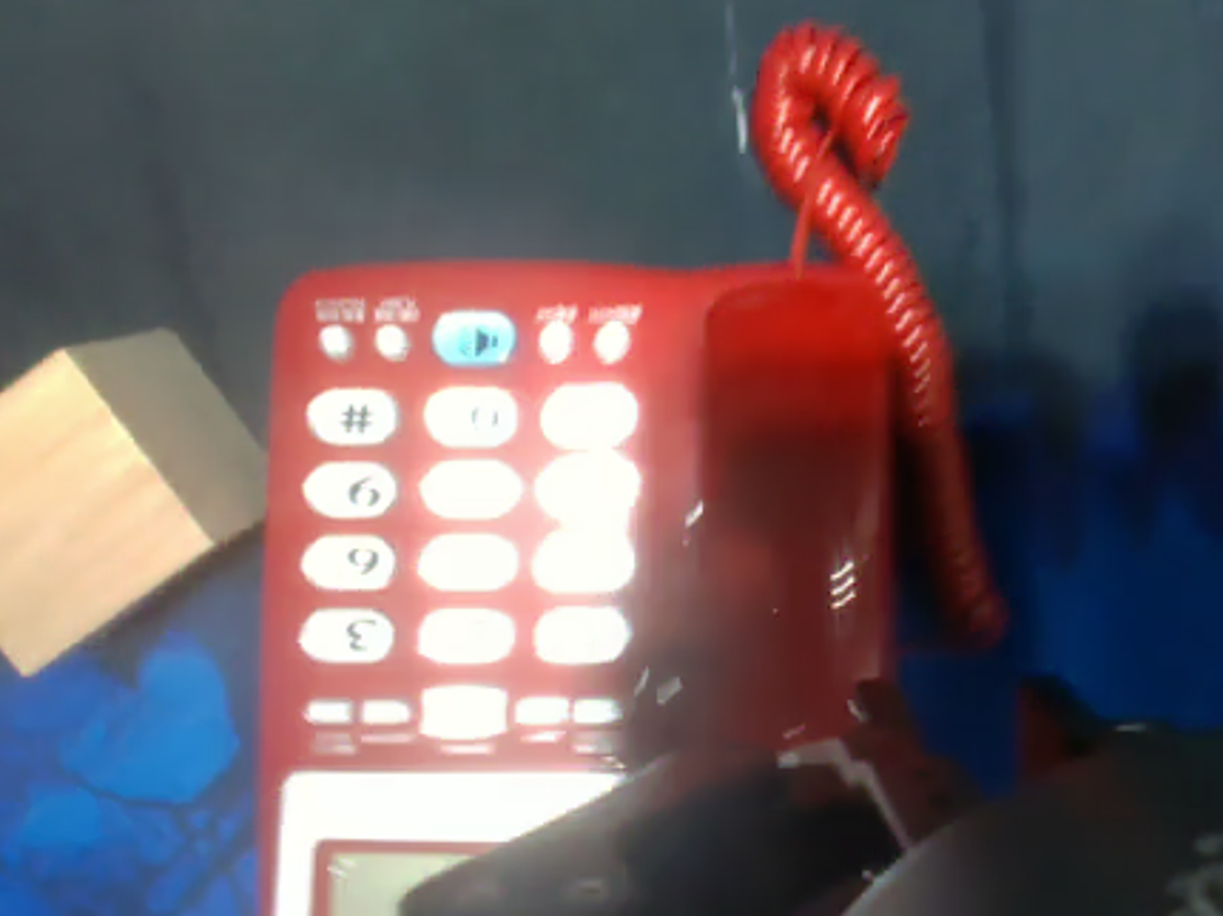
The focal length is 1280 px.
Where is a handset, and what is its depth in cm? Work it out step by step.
Position in the image: (792, 613)
Edge pixels: (701, 510), (888, 510)
Size in the image = 888 − 701 = 187 px
Actual size ≈ 4.8 cm
Depth = focal length × actual size ÷ size in the image = 1280 × 4.8 ÷ 187 = 32.9 cm
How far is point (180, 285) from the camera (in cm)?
35.9
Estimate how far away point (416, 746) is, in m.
0.33
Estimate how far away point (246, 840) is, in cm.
38.6
